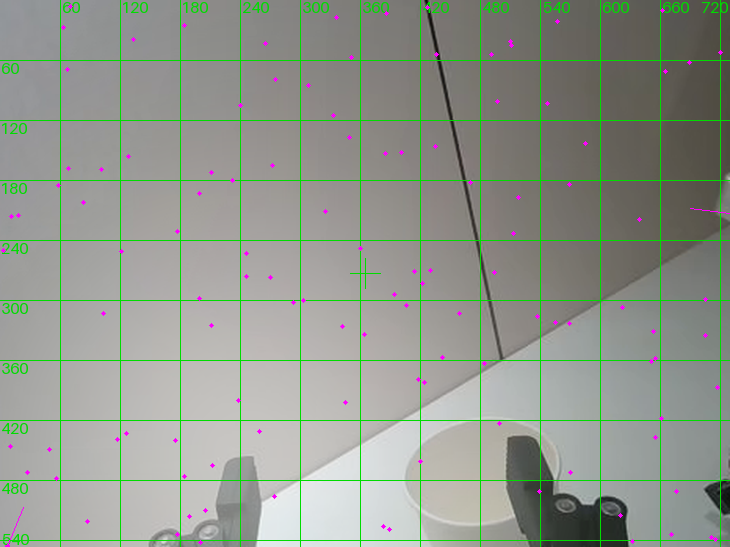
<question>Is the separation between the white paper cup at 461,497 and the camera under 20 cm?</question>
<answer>No.</answer>
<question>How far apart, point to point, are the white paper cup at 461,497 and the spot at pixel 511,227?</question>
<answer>30.6 cm.</answer>
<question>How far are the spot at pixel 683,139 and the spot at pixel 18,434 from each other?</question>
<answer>72.9 cm.</answer>
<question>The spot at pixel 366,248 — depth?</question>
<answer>53.9 cm.</answer>
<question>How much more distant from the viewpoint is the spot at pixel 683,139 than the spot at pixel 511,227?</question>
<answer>10.0 cm.</answer>
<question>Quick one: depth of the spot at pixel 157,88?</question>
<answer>42.7 cm.</answer>
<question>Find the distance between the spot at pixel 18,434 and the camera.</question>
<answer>42.6 cm.</answer>
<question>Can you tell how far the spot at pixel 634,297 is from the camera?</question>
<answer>69.1 cm.</answer>
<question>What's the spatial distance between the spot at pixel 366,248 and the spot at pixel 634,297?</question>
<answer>33.9 cm.</answer>
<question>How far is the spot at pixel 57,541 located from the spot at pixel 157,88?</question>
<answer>33.9 cm.</answer>
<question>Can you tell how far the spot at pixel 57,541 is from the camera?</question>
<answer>45.4 cm.</answer>
